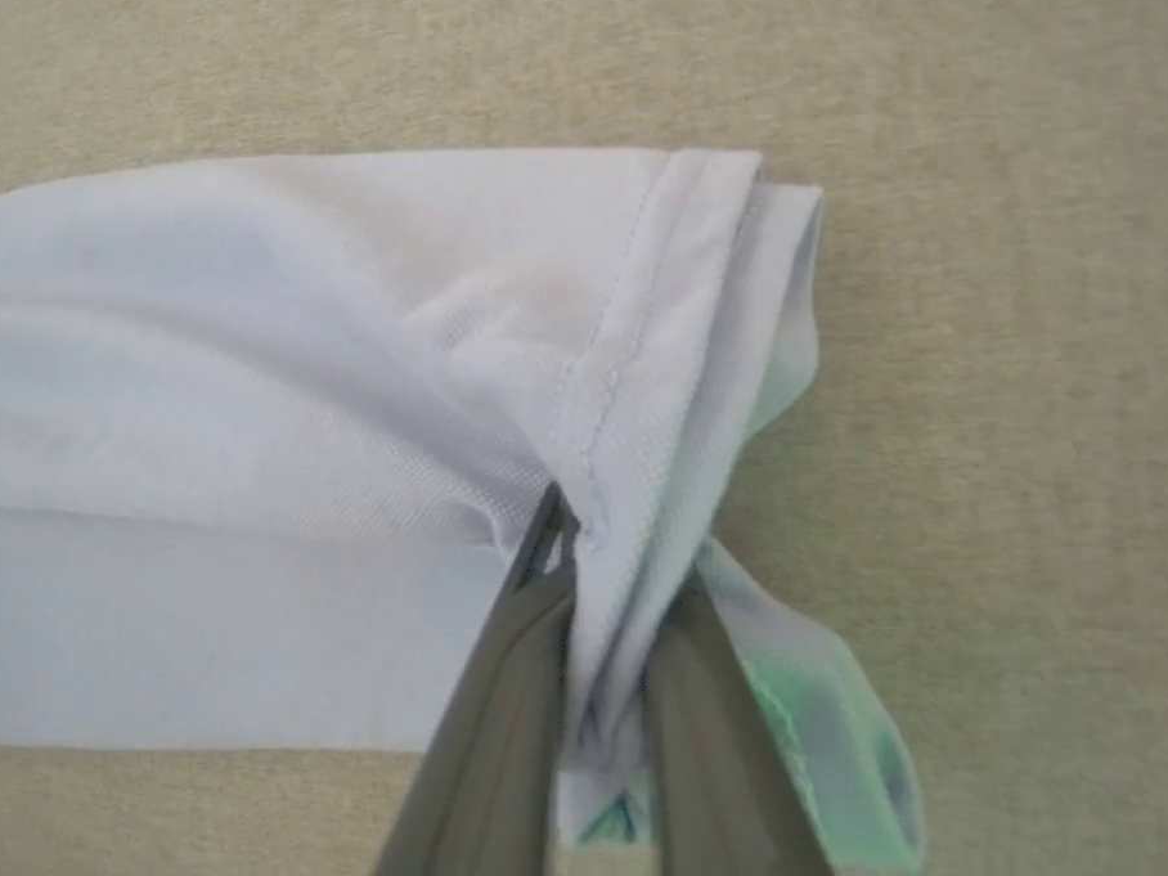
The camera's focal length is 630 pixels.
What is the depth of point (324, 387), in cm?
14.3
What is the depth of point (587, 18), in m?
0.159
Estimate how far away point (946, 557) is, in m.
0.129
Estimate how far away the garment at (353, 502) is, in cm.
16.0
